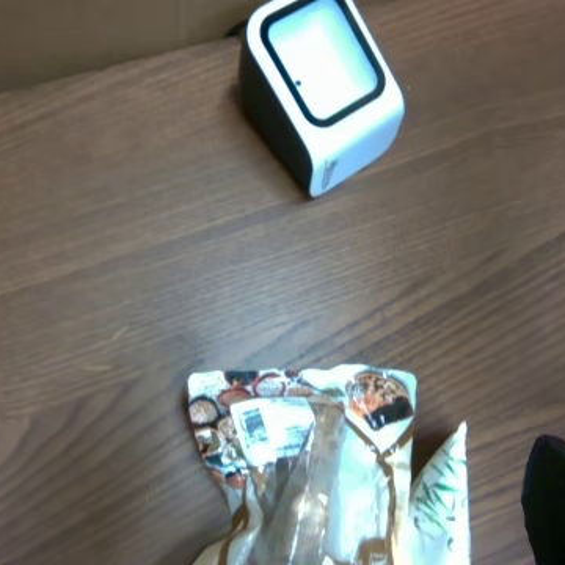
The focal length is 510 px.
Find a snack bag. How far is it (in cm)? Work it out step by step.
Position in the image: (302, 432)
Edge pixels: (208, 467), (458, 463)
Size in pixels = √((458 - 208)² + (467 - 463)²) = 250 px
Real size ≈ 16.0 cm
Distance from the camera = focal length × real size / size in pixels = 510 × 16.0 / 250 = 32.6 cm
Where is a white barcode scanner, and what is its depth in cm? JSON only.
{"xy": [324, 102], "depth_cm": 35.1}
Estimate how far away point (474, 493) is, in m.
0.355
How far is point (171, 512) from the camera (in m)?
0.334
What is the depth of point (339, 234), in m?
0.401
